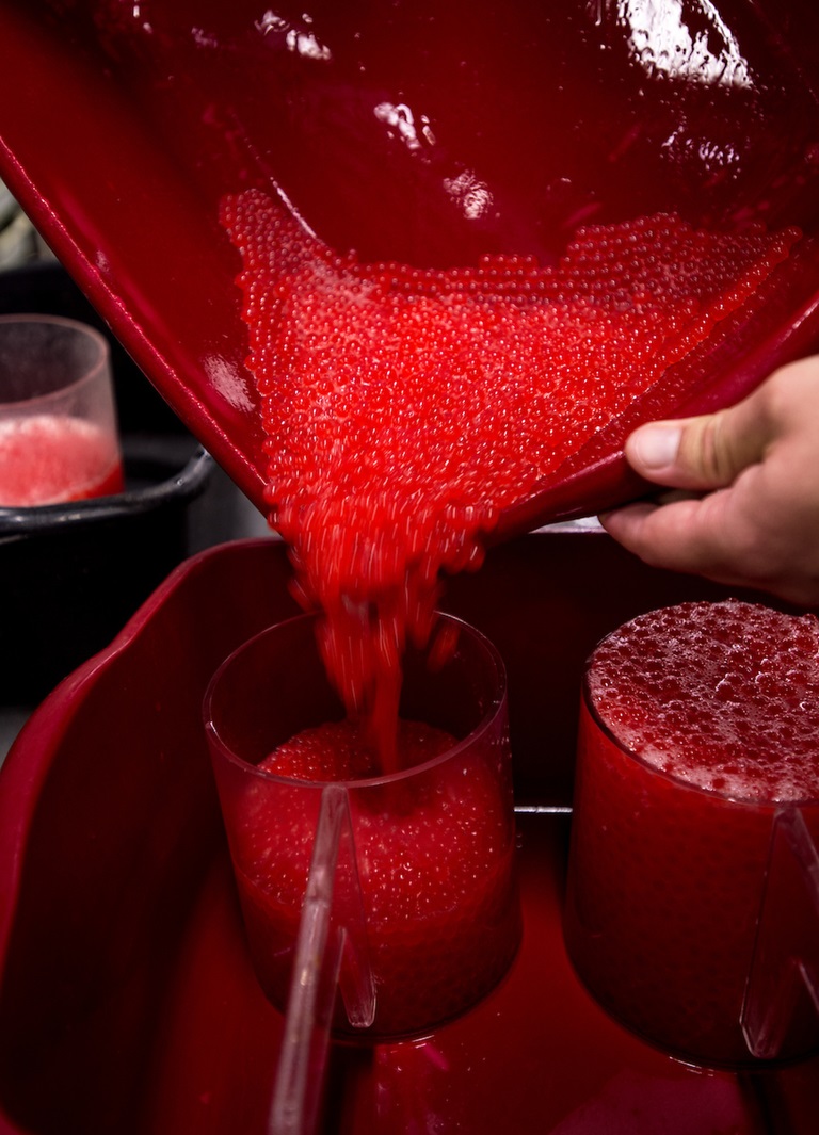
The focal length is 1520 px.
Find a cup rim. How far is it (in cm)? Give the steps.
Location: (359, 781)
Endpoints: (205, 727), (504, 701)
Size in pixels = sqrt((504 - 205)^2 + (727 - 701)^2) = 300 px
Physical size ≈ 11.0 cm
Depth = focal length * physical size / size in pixels = 1520 * 11.0 / 300 = 55.7 cm
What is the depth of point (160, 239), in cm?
55.4
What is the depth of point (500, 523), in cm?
50.8
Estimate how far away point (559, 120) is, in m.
0.592
